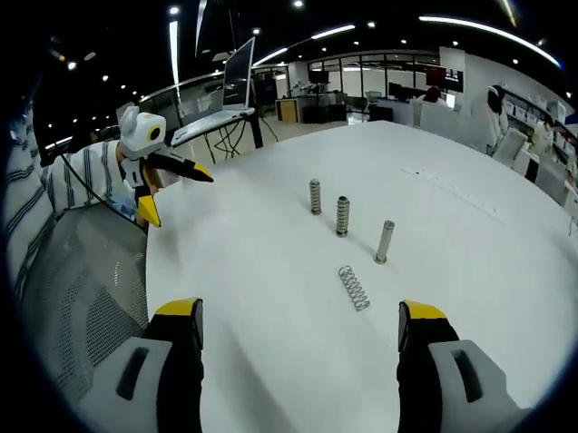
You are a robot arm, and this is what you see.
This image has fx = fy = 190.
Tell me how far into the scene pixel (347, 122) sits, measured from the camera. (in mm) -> 4409
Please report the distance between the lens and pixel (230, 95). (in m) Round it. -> 0.61
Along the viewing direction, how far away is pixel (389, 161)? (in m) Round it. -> 0.44
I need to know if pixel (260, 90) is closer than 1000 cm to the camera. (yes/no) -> Yes
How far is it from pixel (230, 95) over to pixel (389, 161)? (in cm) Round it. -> 61
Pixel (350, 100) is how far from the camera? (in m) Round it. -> 4.59
